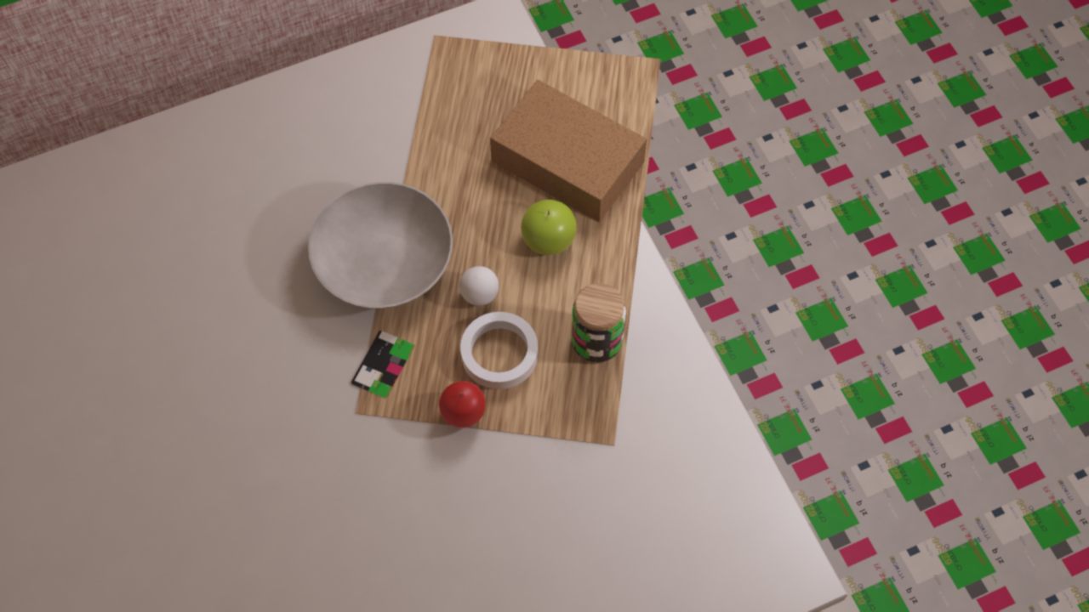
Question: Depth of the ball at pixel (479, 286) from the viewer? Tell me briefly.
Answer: Somewhere near 6.2ft.

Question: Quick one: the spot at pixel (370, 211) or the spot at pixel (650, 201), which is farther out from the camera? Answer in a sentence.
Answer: It would be the spot at pixel (650, 201).

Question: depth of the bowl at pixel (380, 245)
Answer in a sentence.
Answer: It's 6.5ft away.

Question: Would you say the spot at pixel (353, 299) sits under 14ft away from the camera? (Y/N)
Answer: Y.

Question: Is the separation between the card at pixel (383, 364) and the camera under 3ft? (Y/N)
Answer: N.

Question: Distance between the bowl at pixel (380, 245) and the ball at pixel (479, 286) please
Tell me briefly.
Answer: Somewhere around 0.6ft.

